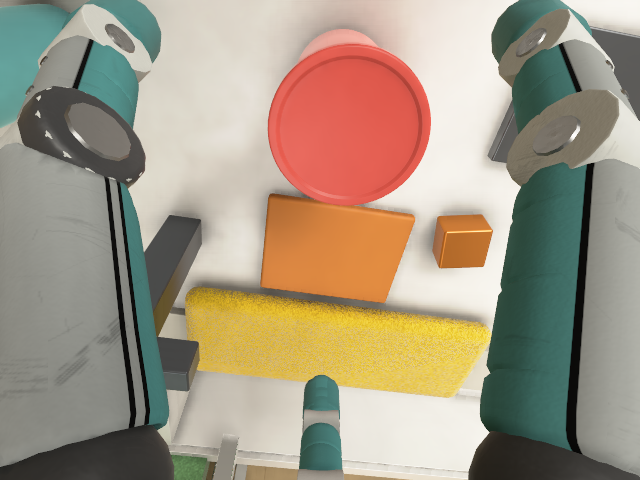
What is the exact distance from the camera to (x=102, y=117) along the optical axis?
0.061 metres

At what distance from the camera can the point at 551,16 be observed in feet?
0.256

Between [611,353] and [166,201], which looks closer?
[611,353]

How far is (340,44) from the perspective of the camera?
0.190m

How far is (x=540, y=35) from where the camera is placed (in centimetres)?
7.7

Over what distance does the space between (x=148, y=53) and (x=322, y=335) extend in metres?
0.420

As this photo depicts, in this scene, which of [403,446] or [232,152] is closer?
[232,152]

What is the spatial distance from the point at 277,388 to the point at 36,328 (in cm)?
150.8

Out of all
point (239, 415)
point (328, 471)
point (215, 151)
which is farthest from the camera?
point (239, 415)

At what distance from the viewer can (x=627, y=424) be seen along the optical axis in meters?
0.037

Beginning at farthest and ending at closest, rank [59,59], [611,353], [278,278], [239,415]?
[239,415] > [278,278] > [59,59] > [611,353]

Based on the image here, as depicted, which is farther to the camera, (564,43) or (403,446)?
(403,446)

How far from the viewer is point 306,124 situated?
0.698ft

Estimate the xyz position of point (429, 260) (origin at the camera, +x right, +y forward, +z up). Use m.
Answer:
(0.131, 0.443, -0.025)

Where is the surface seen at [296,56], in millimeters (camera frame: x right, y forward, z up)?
(-20, 318, 158)

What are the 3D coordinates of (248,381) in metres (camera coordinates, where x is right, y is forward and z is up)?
(-0.278, 1.437, -0.550)

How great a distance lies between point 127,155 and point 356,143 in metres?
0.171

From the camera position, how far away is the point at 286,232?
40.8cm

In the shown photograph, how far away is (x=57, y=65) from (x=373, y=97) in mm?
165

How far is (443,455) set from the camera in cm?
132.5

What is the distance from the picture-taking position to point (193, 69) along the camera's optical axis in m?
0.325

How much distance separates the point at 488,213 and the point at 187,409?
1.282 m

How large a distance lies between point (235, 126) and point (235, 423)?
4.024ft
